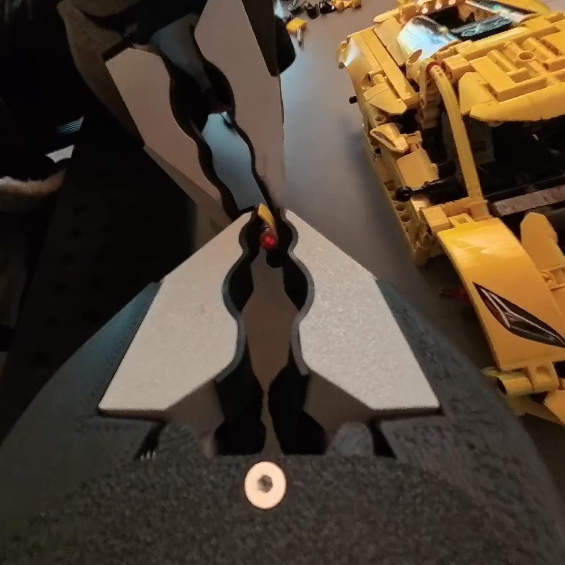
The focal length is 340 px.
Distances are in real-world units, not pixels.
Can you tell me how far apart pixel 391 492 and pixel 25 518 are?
0.05 meters

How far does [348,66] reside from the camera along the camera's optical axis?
210mm

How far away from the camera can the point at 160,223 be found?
0.717 feet

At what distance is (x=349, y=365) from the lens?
0.07m

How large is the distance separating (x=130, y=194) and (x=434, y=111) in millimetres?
200

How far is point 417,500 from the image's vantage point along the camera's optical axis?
0.05 meters

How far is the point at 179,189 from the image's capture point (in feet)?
0.77

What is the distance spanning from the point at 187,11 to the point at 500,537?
7.93 inches

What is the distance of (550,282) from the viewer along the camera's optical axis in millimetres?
125

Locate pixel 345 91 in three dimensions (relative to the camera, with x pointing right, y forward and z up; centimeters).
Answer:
(5.0, 26.2, 15.6)

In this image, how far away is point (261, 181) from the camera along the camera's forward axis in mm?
148

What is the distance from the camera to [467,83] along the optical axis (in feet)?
0.47

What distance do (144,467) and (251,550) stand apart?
0.02 metres

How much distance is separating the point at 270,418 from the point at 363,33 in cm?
24.1

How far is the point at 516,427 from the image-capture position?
6.5 centimetres

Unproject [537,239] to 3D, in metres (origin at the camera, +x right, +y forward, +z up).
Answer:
(0.096, 0.131, 0.017)

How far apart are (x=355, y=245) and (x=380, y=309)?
11.7 centimetres

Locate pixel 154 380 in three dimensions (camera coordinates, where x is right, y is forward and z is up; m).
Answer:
(-0.026, 0.070, -0.019)
